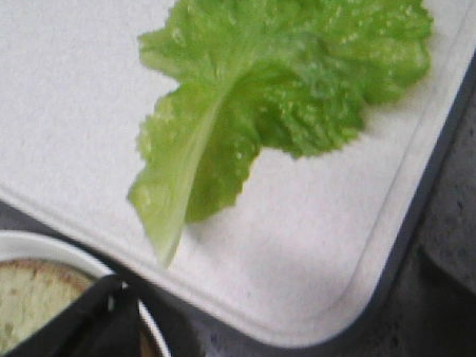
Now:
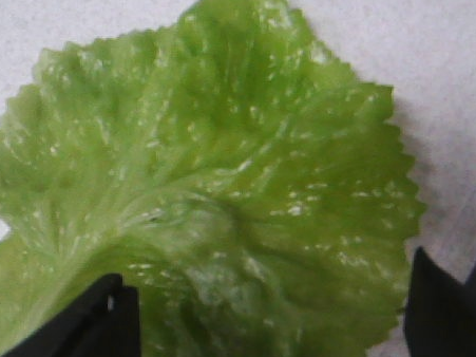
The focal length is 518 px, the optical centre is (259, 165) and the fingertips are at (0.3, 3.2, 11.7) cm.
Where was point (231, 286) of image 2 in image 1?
[321, 70]
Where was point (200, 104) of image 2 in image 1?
out of view
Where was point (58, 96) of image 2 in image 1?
[199, 4]
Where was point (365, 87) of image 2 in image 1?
out of view
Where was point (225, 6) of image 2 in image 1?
out of view
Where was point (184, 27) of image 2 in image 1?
out of view
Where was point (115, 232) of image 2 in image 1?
[248, 64]
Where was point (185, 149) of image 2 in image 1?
[283, 14]
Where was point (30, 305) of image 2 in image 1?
[204, 112]
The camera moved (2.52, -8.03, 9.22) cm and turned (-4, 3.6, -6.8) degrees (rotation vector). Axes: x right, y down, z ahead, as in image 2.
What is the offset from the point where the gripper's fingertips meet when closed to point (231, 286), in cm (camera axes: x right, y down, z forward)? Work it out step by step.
Same point in image 1: (321, 70)
Lens distortion: small
Without the rotation = (321, 70) rotated by (4, -3.6, 6.8) degrees = (302, 39)
Parallax in y = 39 - 286 = -247 px
Pixels from centre = 39 - 165 = -126 px
Depth = (focal length · move down - pixels from centre · move ahead) / parallax = (518 · (-8.03) - (-126) · 9.22) / (-247) = (-4159.54 - (-1161.72)) / (-247) = -2997.82 / (-247) = 12.1 cm
Right of the camera = (x - centre x) · depth / focal length = (231 - 259) · 12.1 / 518 = -0.7 cm
Down from the camera = (y - centre y) · depth / focal length = (286 - 165) · 12.1 / 518 = 2.8 cm
From the fingertips = (right, down, depth) - fingertips = (-0.7, 2.8, 12.1) - (0.3, 3.2, 11.7) = (-1.0, -0.4, 0.4) cm
Between the fingers? maybe
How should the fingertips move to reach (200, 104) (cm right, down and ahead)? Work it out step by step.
Same point in image 1: out of view, so can't triangulate
Estimated depth ≈ 14.4 cm
Right of the camera = (x - centre x) · depth / focal length = (200 - 259) · 14.4 / 518 = -1.6 cm
Down from the camera = (y - centre y) · depth / focal length = (104 - 165) · 14.4 / 518 = -1.7 cm
From the fingertips = (right, down, depth) - fingertips = (-1.6, -1.7, 14.4) - (0.3, 3.2, 11.7) = (-1.9, -4.9, 2.7) cm
Between the fingers? no
